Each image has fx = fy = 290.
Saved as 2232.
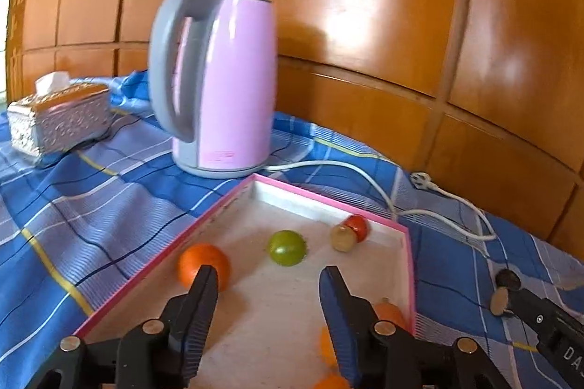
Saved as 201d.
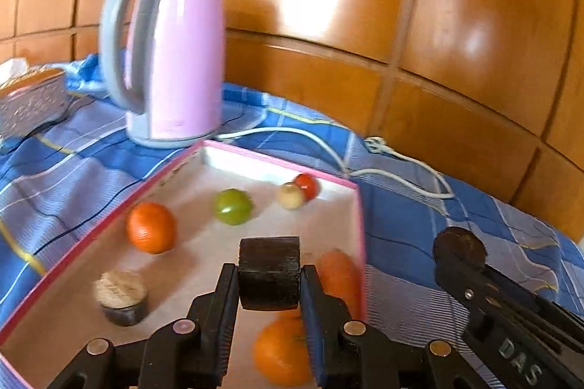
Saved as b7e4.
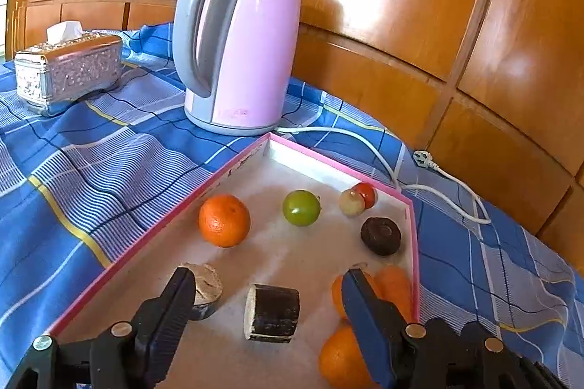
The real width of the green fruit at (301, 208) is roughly 34 millimetres.
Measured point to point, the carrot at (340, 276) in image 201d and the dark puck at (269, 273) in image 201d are 89 millimetres apart.
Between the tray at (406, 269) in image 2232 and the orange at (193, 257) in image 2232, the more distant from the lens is the tray.
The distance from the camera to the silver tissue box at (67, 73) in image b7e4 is 312 millimetres.
